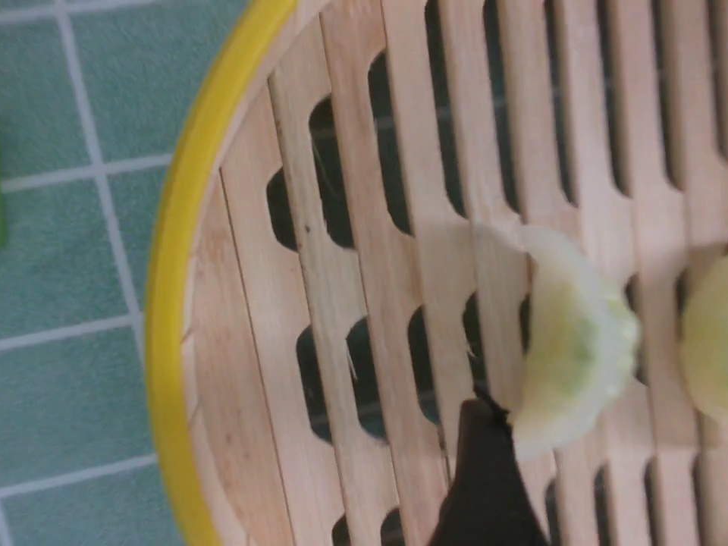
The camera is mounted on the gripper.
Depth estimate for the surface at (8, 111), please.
165 mm
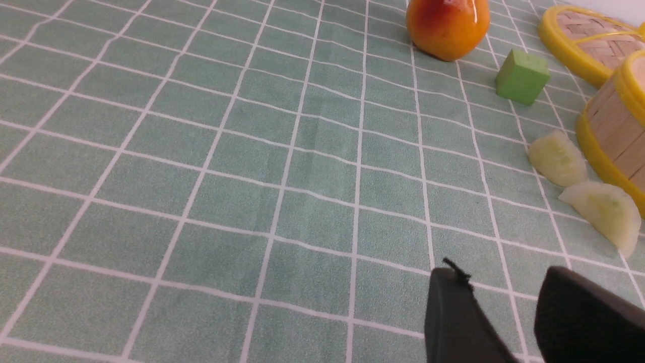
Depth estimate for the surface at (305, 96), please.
351 mm
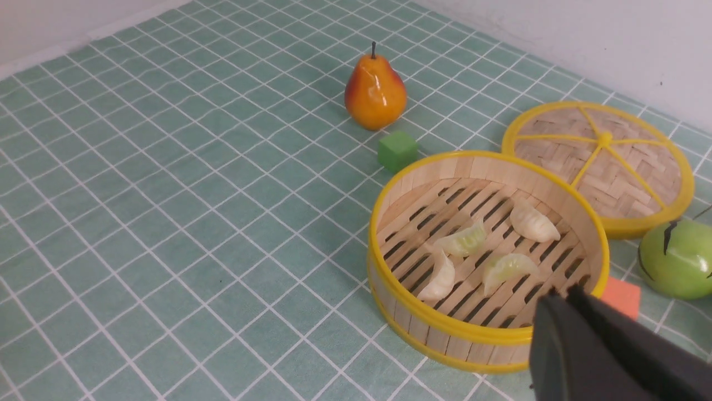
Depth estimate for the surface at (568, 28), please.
746 mm
